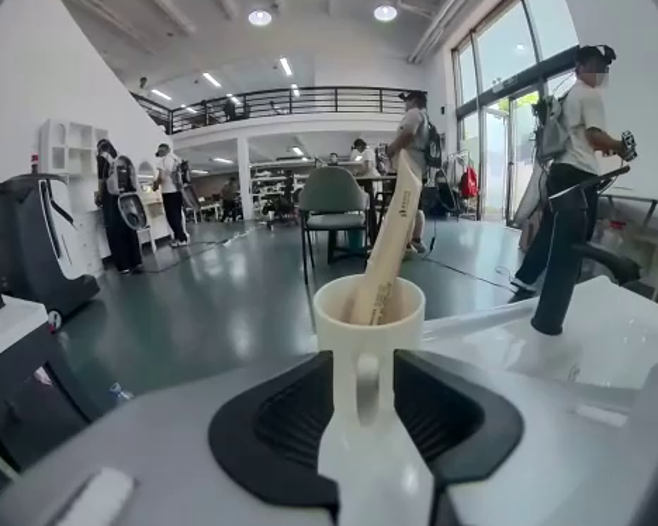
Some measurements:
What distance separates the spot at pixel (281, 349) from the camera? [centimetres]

93.1 centimetres

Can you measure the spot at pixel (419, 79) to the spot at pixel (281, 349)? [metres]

7.434 metres

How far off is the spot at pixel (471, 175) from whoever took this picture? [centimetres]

335.9 centimetres

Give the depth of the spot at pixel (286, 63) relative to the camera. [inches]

197.9 inches

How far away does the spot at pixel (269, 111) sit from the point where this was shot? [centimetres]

522.8 centimetres

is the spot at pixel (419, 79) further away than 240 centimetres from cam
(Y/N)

Y

